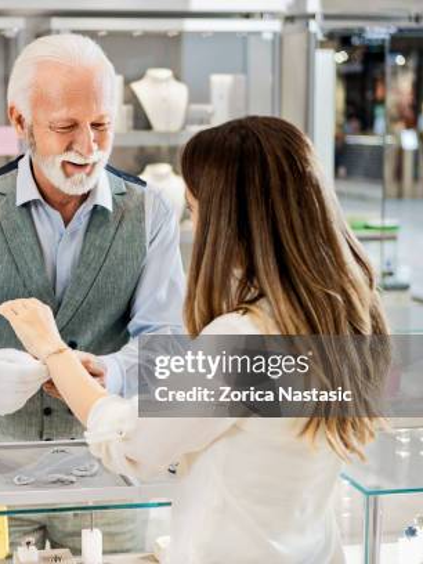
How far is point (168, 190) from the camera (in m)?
5.859
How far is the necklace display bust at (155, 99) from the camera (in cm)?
591.0
